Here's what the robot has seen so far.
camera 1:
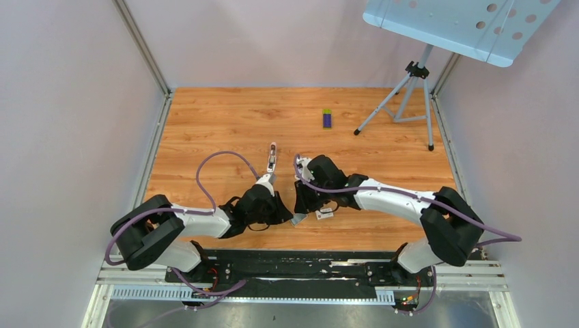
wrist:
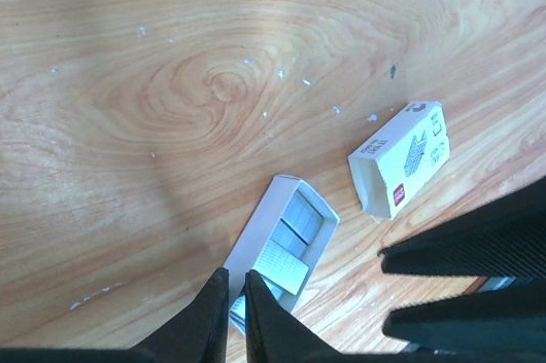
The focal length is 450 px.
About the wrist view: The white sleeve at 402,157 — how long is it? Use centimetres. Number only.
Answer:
5.8
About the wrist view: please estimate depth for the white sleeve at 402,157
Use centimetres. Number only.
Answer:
19.3
